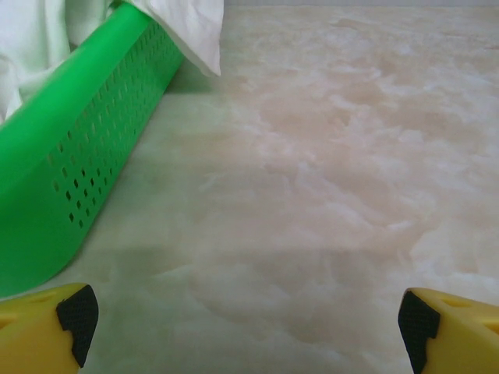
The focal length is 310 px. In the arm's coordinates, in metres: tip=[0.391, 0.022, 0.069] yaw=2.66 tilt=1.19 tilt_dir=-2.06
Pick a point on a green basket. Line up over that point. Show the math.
Green basket: pixel (40, 136)
Going straight down, the gripper lands at: (243, 351)
Offset right in the picture ≈ -0.062 m
Offset up in the picture ≈ 0.034 m
Picture right, in the arm's axes = (cos(yaw), sin(yaw)) = (cos(2.66), sin(2.66)) = (-0.886, 0.463)
Picture up, in the arm's axes = (-sin(yaw), cos(yaw)) = (-0.463, -0.886)
Move = offset right × picture right + offset up × picture up = -0.062 × (-0.886, 0.463) + 0.034 × (-0.463, -0.886) = (0.039, -0.059) m
Goal = tip + move = (0.391, 0.022) + (0.039, -0.059) = (0.430, -0.037) m
Distance to move = √(0.039² + (-0.059)²) = 0.071 m
Lined up to begin with (within 0.02 m)? 0.071 ≥ 0.02, so no
